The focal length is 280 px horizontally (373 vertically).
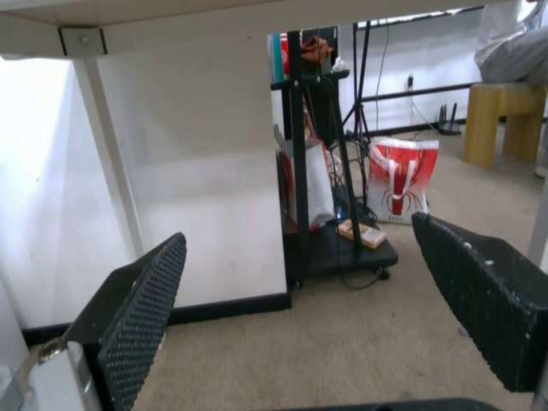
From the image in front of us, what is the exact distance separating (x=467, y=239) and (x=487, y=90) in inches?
87.43

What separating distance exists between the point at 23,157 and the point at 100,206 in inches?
8.96

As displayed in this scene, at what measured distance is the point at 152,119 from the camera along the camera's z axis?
0.780 metres

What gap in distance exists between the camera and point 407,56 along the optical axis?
106.72 inches

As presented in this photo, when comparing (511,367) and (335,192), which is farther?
(335,192)

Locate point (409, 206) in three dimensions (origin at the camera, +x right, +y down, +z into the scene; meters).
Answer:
(0.639, -0.018, 1.329)

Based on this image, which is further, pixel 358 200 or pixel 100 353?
pixel 358 200

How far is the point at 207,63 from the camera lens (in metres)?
0.749

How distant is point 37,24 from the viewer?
1.649 feet

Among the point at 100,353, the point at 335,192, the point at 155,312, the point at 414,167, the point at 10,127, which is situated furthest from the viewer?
the point at 335,192

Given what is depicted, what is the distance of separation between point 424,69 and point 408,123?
412 millimetres

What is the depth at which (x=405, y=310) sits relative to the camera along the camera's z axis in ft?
3.028

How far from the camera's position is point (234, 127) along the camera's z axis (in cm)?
80.2

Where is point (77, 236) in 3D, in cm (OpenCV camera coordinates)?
(-63.2, 5.8, 87.6)

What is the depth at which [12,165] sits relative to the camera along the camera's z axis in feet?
2.621

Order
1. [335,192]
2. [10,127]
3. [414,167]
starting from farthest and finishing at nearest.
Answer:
[335,192] > [414,167] > [10,127]

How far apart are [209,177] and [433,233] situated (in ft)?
2.578

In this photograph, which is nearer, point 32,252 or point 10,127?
point 10,127

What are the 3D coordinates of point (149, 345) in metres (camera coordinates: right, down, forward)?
(-0.042, 0.033, 0.091)

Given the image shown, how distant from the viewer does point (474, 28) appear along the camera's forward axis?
2.647 metres

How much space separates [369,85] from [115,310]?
9.956ft

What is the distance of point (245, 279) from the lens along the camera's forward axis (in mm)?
953

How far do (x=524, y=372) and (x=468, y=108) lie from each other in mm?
2357
